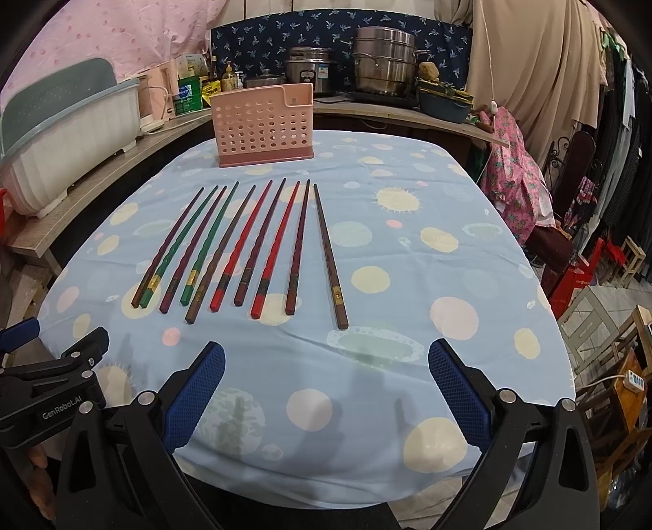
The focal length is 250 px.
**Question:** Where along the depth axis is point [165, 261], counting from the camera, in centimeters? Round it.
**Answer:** 24 centimeters

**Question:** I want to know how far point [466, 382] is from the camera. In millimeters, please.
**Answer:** 75 millimeters

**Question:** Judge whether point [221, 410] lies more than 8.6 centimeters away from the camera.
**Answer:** Yep

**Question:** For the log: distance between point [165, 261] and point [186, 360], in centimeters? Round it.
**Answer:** 13 centimeters

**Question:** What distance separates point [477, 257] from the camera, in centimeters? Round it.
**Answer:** 25 centimeters

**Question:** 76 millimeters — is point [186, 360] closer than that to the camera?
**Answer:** Nope

